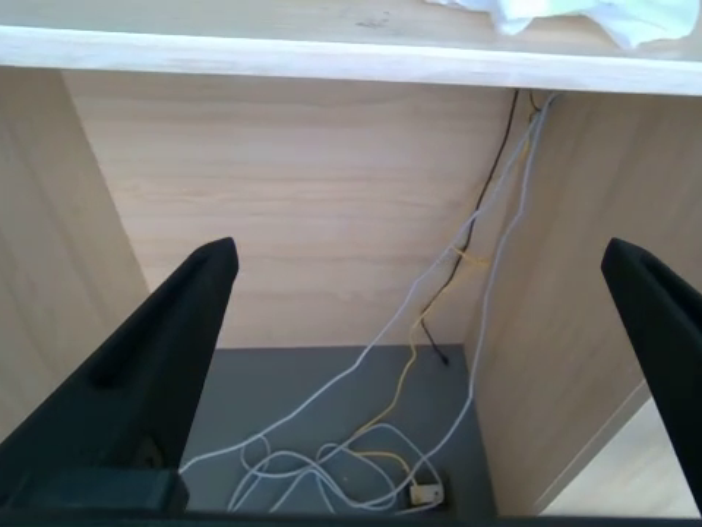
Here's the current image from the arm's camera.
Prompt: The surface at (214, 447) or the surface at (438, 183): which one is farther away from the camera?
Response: surface at (214, 447)

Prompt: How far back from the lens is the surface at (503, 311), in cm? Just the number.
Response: 94.3

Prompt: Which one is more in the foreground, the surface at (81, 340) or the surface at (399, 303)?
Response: surface at (81, 340)

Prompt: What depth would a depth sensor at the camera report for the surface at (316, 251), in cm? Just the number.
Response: 102.0

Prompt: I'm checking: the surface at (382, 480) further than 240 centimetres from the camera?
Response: no

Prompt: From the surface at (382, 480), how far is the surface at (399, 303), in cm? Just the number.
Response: 39.5

